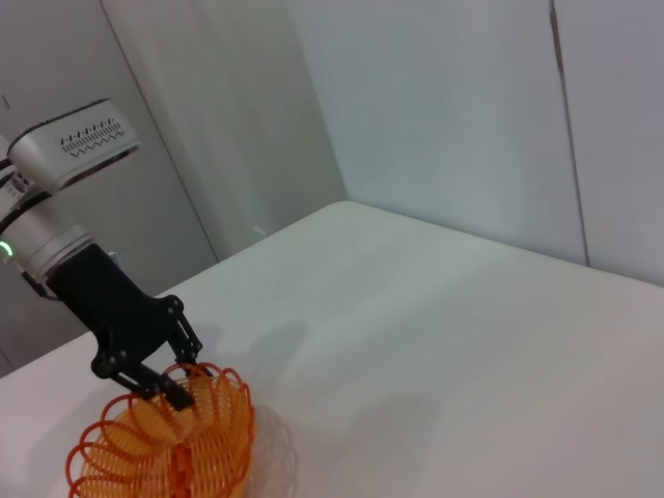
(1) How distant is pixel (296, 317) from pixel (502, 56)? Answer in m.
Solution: 0.319
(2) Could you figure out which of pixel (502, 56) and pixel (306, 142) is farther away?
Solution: pixel (306, 142)
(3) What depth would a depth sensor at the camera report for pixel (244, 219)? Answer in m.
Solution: 1.550
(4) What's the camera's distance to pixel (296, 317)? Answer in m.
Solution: 0.652
